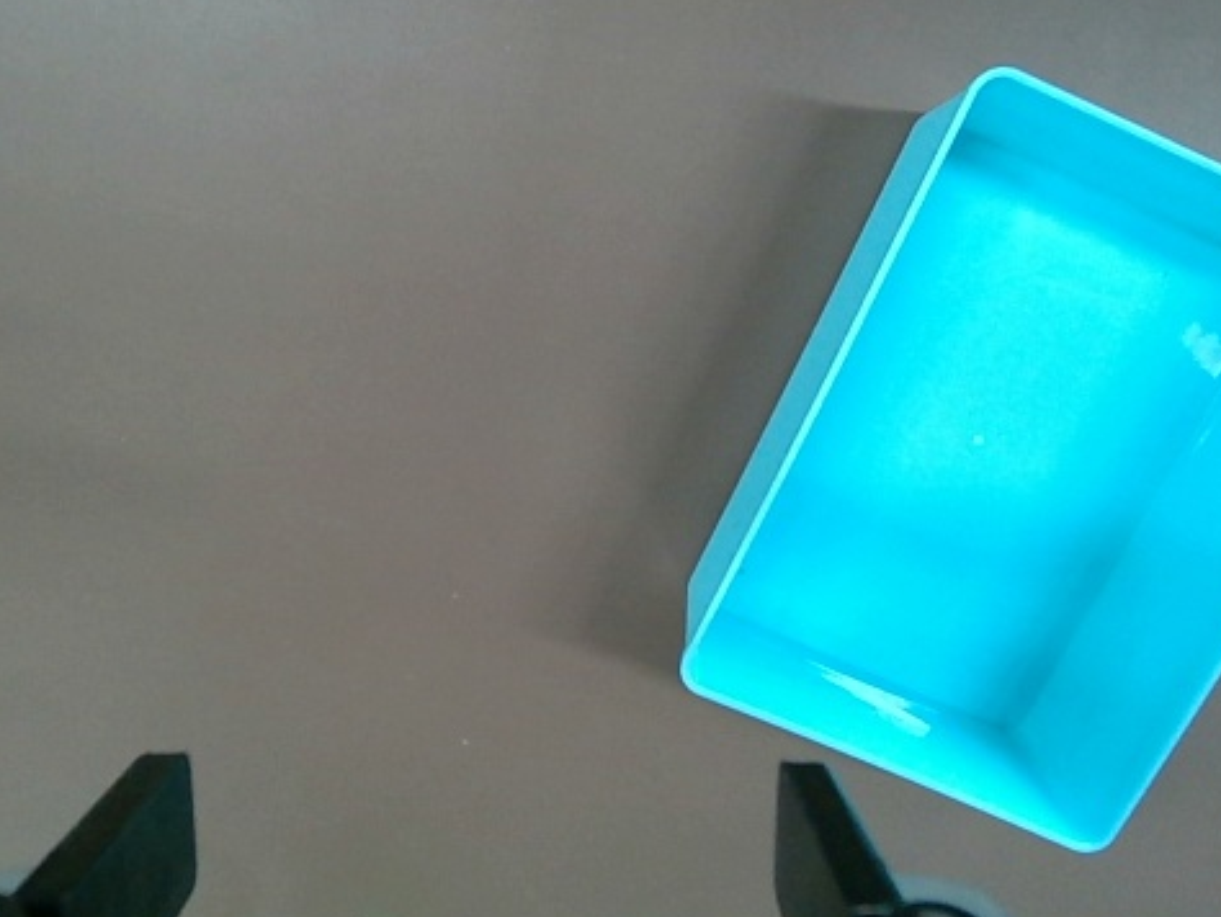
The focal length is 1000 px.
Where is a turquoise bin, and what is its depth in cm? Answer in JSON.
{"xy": [1078, 410], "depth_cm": 55.6}
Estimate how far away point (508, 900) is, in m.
0.64
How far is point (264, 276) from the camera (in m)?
0.56
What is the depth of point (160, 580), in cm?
60.0
